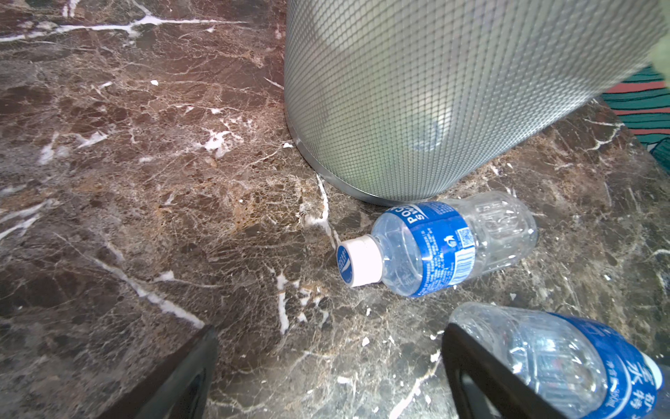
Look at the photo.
**Question:** Hit the blue-labelled bottle near (436, 243) sideways toward the farthest side edge of the frame. Which way is that, right or left? Return JSON.
**Answer:** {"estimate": "left"}

**Question:** Which direction, right or left, would a camera pan that heads away from the blue-labelled bottle near (436, 243)? Return JSON.
**Answer:** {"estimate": "left"}

